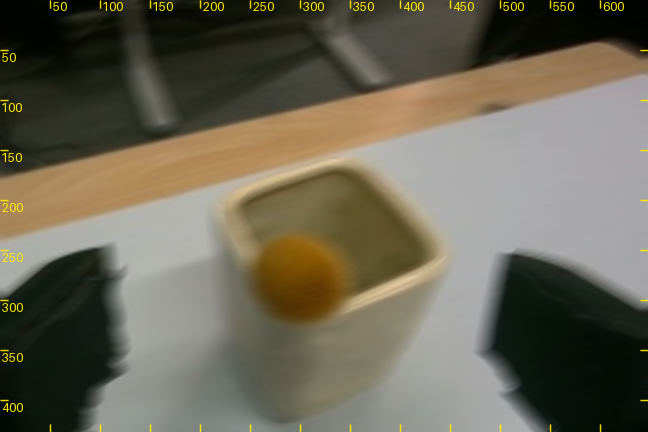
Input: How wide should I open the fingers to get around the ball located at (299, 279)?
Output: about 2.8 cm
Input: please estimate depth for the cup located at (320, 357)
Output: about 18.8 cm
